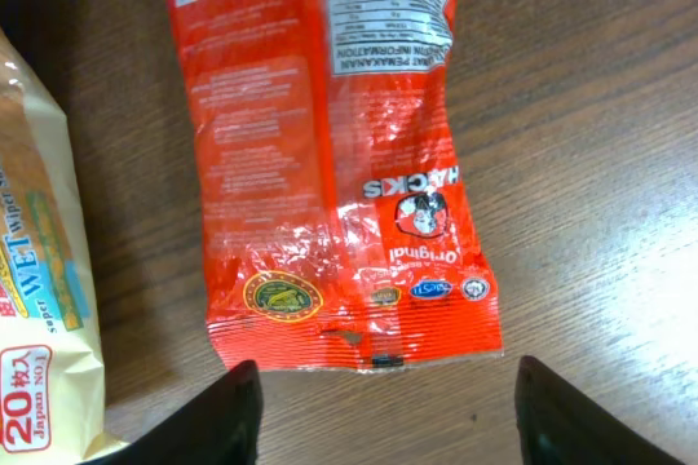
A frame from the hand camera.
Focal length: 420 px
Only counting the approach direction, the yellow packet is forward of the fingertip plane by 5.3 cm.
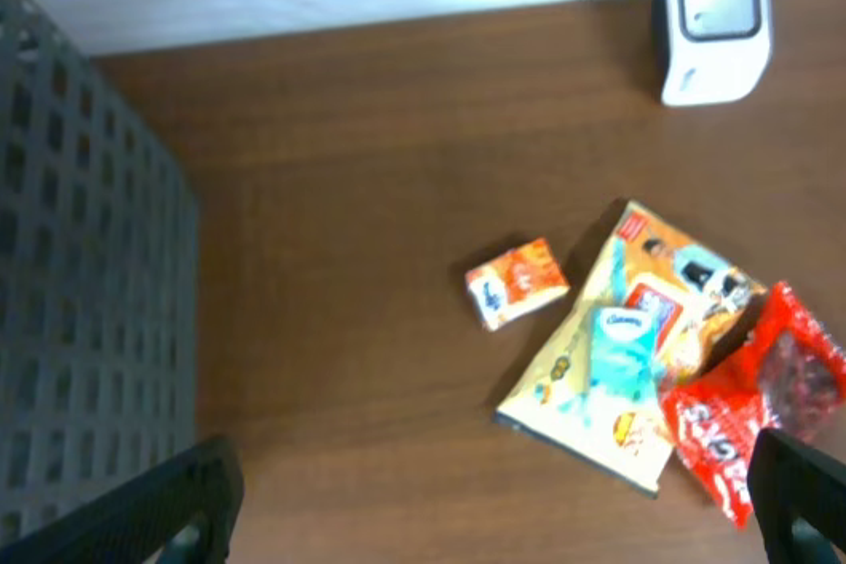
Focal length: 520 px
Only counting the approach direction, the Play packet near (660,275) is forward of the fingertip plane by 31.5 cm.
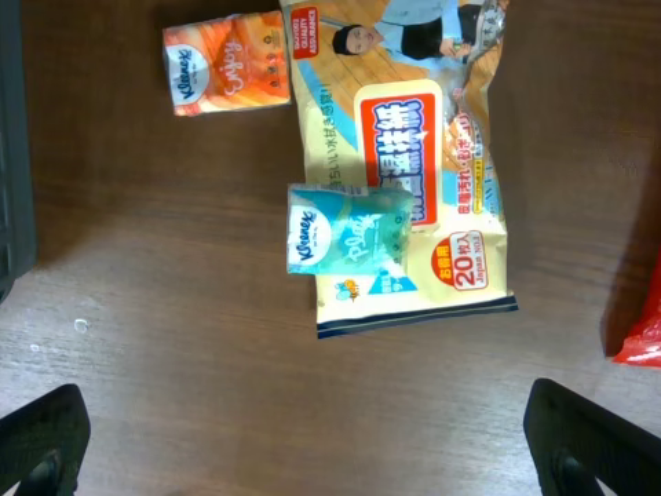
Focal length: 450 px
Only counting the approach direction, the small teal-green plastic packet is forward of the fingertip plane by 17.0 cm.
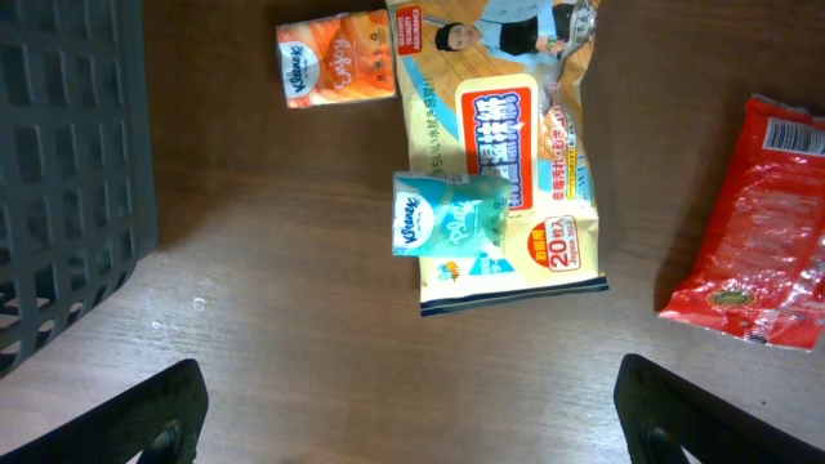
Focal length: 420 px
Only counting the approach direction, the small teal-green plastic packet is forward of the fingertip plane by 17.0 cm.
